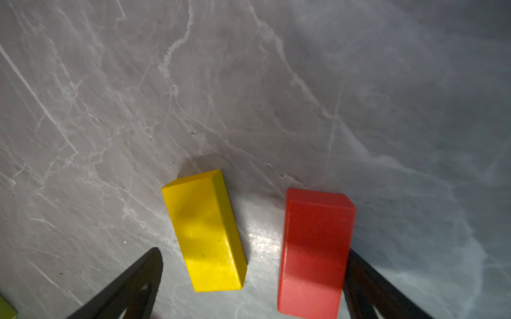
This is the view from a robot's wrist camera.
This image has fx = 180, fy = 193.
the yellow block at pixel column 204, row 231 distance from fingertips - 0.03 metres
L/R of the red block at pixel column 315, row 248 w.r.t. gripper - Right
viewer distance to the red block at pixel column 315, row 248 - 0.08 metres
